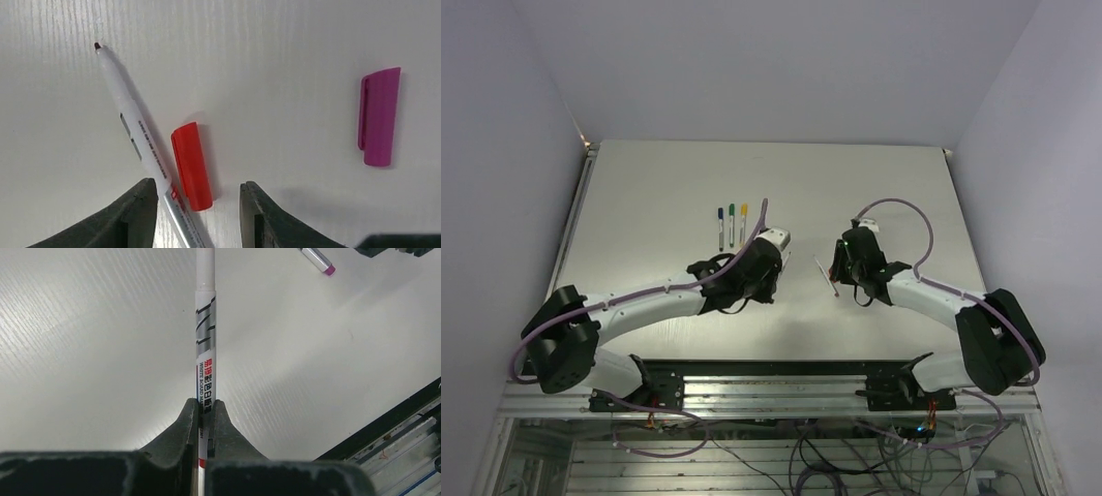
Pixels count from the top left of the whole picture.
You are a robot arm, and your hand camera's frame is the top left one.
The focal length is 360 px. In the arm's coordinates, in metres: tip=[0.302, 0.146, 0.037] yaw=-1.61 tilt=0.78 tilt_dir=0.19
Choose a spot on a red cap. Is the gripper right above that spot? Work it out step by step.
Red cap: at (191, 166)
Going straight down, the gripper lands at: (218, 170)
Error right in the image ≈ -0.011 m
Error up in the image ≈ 0.004 m
Image right, in the arm's axes = (cos(yaw), sin(yaw)) = (cos(-1.61), sin(-1.61)) = (-0.039, -0.999)
Image up, in the arm's axes = (-sin(yaw), cos(yaw)) = (0.999, -0.039)
Move = error right * image right + error up * image up = -0.011 * (-0.039, -0.999) + 0.004 * (0.999, -0.039) = (0.004, 0.011) m
New position = tip + move = (0.302, 0.146) + (0.004, 0.011) = (0.306, 0.157) m
Length of the move = sqrt(0.004^2 + 0.011^2) = 0.012 m
Lined up (within 0.02 m)? 0.012 < 0.02, so yes
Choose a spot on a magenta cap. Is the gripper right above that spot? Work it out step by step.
Magenta cap: at (379, 116)
Going straight down, the gripper lands at: (218, 170)
Error right in the image ≈ 0.070 m
Error up in the image ≈ 0.028 m
Image right, in the arm's axes = (cos(yaw), sin(yaw)) = (cos(-1.61), sin(-1.61)) = (-0.039, -0.999)
Image up, in the arm's axes = (-sin(yaw), cos(yaw)) = (0.999, -0.039)
Move = error right * image right + error up * image up = 0.070 * (-0.039, -0.999) + 0.028 * (0.999, -0.039) = (0.025, -0.071) m
New position = tip + move = (0.302, 0.146) + (0.025, -0.071) = (0.327, 0.075) m
Length of the move = sqrt(0.025^2 + (-0.071)^2) = 0.075 m
Lined up (within 0.02 m)? 0.075 >= 0.02, so no
